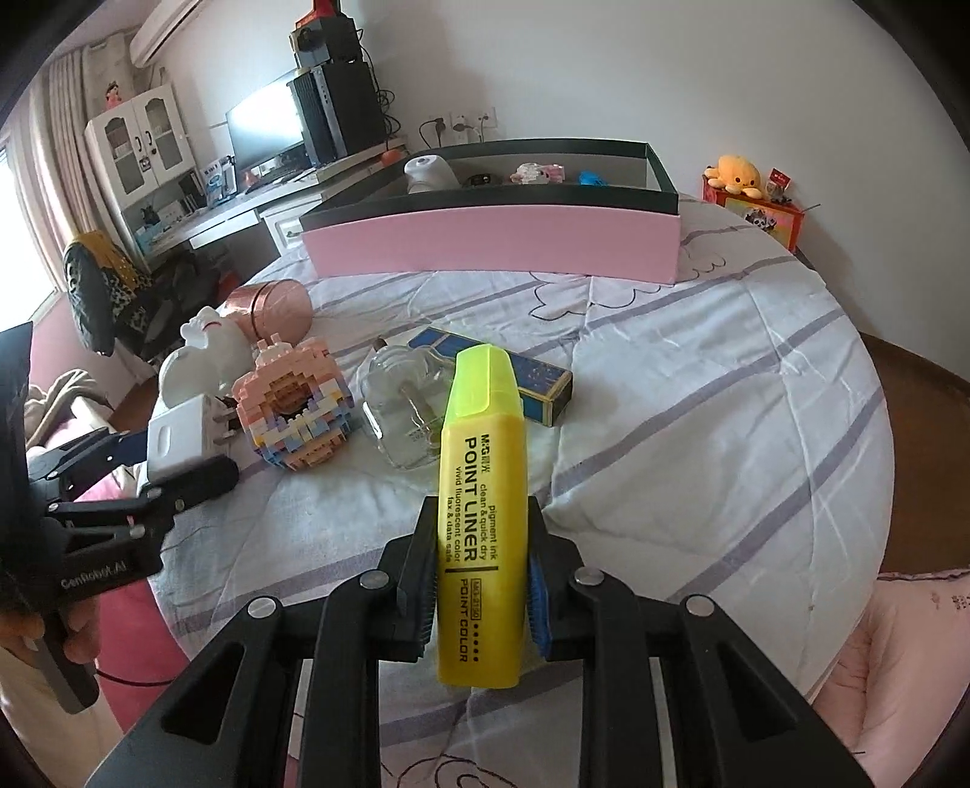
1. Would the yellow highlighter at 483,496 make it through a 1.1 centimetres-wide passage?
no
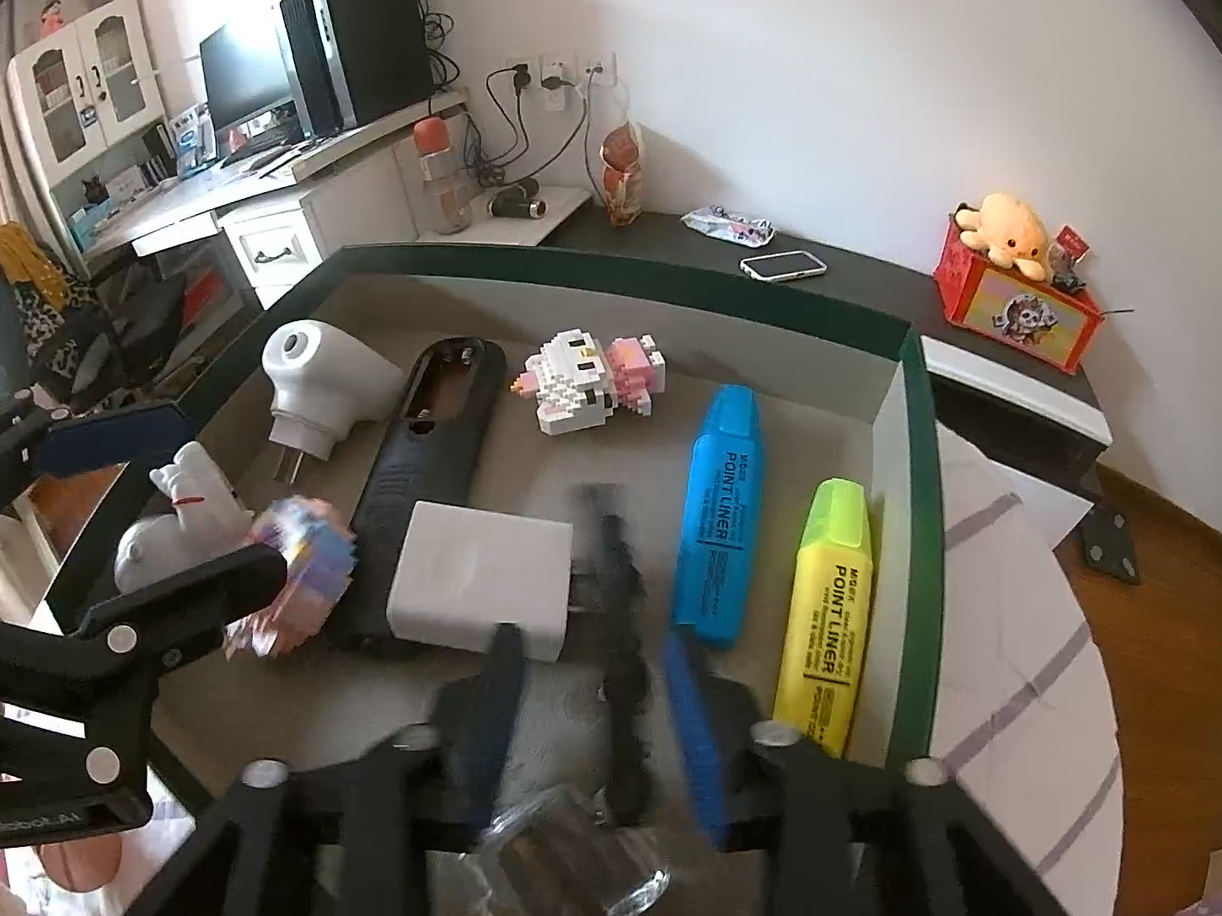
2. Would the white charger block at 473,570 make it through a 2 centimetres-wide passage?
no
